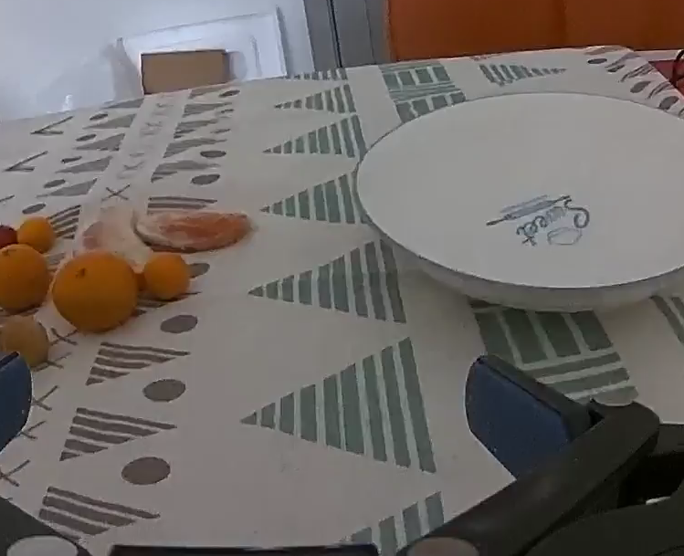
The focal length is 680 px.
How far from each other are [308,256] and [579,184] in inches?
6.32

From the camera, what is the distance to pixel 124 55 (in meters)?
1.71

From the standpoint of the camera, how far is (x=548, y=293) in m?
0.26

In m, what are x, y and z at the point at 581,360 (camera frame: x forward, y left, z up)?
(0.272, -0.100, -0.036)

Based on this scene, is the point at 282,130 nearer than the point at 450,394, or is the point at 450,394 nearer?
the point at 450,394

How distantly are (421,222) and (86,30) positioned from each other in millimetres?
1689

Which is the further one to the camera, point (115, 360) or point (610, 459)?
point (115, 360)

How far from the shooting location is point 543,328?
0.958 feet

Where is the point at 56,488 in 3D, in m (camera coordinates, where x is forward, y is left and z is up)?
(0.243, 0.109, -0.086)

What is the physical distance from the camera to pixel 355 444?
0.828 feet

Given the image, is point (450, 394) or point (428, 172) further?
point (428, 172)

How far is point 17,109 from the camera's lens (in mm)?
1842

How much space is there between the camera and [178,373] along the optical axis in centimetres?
29.6

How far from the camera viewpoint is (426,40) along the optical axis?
750 mm

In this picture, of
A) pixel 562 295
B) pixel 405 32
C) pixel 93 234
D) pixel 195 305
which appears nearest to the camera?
pixel 562 295

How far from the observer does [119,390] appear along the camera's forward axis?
0.29 metres

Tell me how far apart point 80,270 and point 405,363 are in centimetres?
15.9

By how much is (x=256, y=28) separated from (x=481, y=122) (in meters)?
1.45

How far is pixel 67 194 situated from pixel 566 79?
395 mm

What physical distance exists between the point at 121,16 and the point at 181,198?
4.977 ft

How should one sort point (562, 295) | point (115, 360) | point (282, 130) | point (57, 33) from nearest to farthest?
point (562, 295), point (115, 360), point (282, 130), point (57, 33)

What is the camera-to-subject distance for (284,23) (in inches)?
67.68

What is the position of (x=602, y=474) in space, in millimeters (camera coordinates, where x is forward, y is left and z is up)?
(75, -31, -24)
